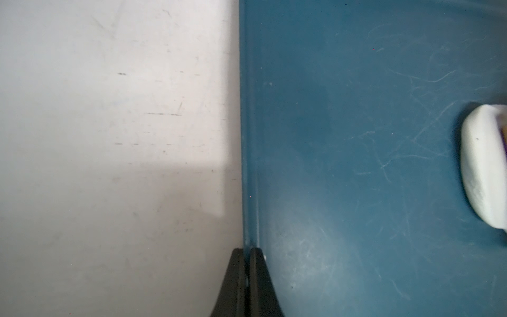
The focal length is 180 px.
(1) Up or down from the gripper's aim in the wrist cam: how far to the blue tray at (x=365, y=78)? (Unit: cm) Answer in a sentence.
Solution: The up/down move of the end effector in its own frame that lines it up with the blue tray at (x=365, y=78) is 7.8 cm up.
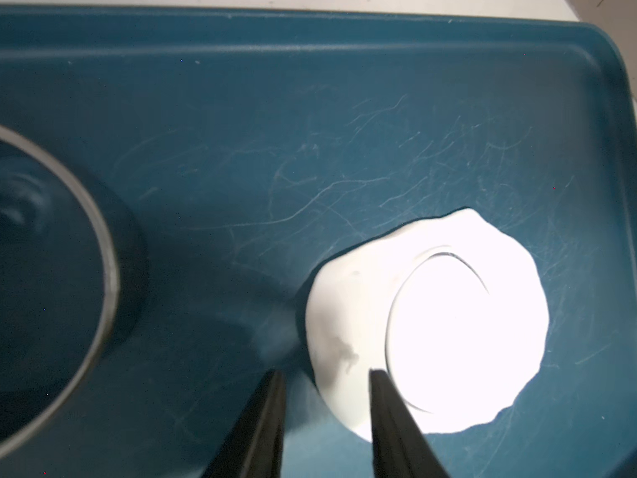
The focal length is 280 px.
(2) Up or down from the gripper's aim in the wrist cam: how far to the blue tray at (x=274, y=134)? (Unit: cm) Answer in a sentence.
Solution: The up/down move of the end effector in its own frame that lines it up with the blue tray at (x=274, y=134) is 6.6 cm up.
